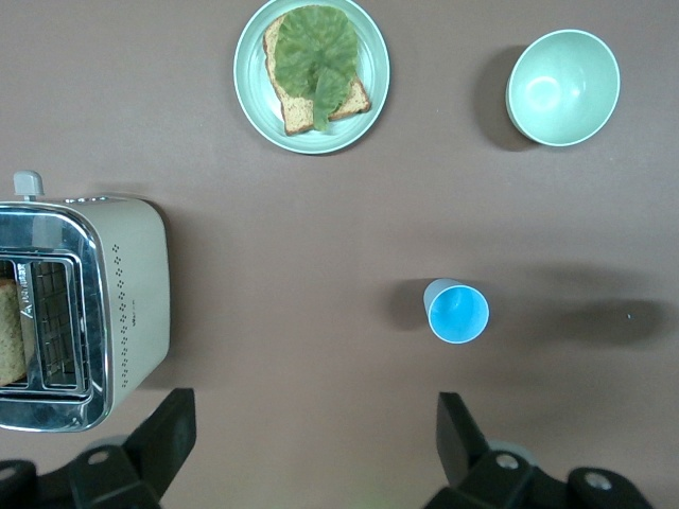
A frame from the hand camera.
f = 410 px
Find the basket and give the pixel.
No basket visible.
